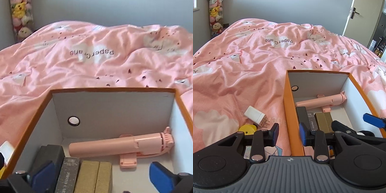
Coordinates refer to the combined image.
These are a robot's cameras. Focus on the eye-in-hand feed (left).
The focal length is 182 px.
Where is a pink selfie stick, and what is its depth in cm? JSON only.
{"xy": [120, 146], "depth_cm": 30.3}
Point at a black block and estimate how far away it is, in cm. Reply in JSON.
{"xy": [49, 155], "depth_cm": 24.2}
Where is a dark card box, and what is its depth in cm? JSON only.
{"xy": [67, 180], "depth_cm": 23.0}
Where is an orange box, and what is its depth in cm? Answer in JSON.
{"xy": [191, 125], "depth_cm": 21.7}
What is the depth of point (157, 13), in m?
1.701
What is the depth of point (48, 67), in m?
0.607
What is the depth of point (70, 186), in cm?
22.3
